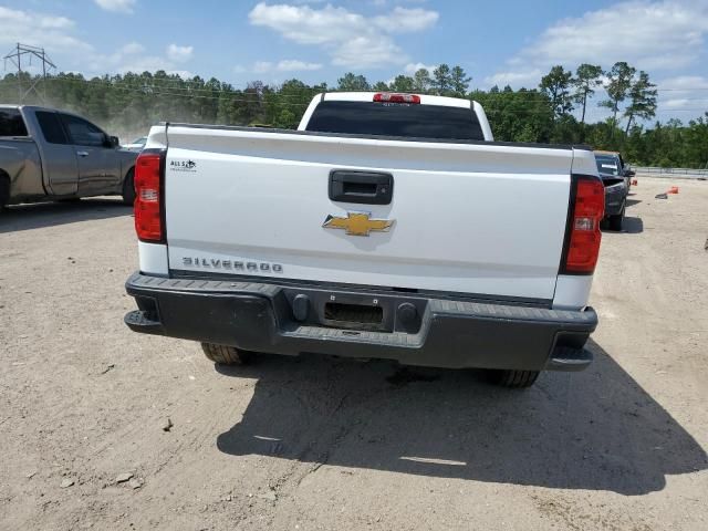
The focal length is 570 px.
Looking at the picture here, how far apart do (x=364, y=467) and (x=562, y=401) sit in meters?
1.68

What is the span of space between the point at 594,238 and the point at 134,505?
2.56 metres

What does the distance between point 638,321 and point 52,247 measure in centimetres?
748

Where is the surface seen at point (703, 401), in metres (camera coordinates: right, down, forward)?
(2.53, 0.98, 4.11)

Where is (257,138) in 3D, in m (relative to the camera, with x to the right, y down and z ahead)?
(-0.49, -0.64, 2.89)

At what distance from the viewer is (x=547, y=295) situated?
113 inches

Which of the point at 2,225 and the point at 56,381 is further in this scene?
the point at 2,225

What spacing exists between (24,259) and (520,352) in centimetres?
654

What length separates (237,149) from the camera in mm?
2920

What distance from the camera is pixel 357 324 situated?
3.00 metres

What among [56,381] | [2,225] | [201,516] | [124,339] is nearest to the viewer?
[201,516]

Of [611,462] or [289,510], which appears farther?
[611,462]

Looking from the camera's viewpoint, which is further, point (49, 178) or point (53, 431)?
point (49, 178)

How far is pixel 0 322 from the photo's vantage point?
4875 mm

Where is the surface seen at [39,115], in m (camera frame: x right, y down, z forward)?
(-5.42, -2.58, 9.79)

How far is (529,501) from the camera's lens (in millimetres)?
2859

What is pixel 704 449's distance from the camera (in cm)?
346

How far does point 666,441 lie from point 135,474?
3.12m

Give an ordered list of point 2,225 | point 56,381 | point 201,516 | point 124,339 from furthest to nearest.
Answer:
point 2,225 > point 124,339 > point 56,381 > point 201,516

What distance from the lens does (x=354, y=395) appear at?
3904mm

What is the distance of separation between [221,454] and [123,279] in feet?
12.7

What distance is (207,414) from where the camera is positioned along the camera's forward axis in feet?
11.8

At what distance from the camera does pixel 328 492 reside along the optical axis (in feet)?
9.37
